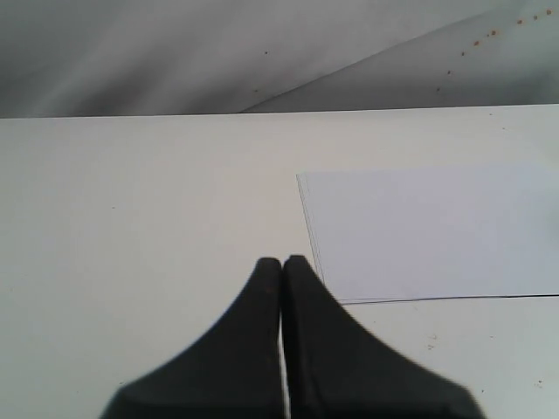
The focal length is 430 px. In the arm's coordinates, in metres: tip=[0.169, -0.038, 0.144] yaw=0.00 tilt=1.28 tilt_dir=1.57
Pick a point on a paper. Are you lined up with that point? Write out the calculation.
Paper: at (449, 231)
Spot straight below the gripper: below the image
Error right in the image ~ 0.169 m
Error up in the image ~ 0.241 m
Image right, in the arm's axes = (cos(yaw), sin(yaw)) = (cos(0.00), sin(0.00)) = (1.000, 0.000)
Image up, in the arm's axes = (-sin(yaw), cos(yaw)) = (0.000, 1.000)
Move = error right * image right + error up * image up = 0.169 * (1.000, 0.000) + 0.241 * (0.000, 1.000) = (0.169, 0.241) m
Goal = tip + move = (0.169, -0.038) + (0.169, 0.241) = (0.338, 0.203) m
Length of the move = sqrt(0.169**2 + 0.241**2) = 0.294 m
Lined up (within 0.02 m)? 0.294 >= 0.02, so no
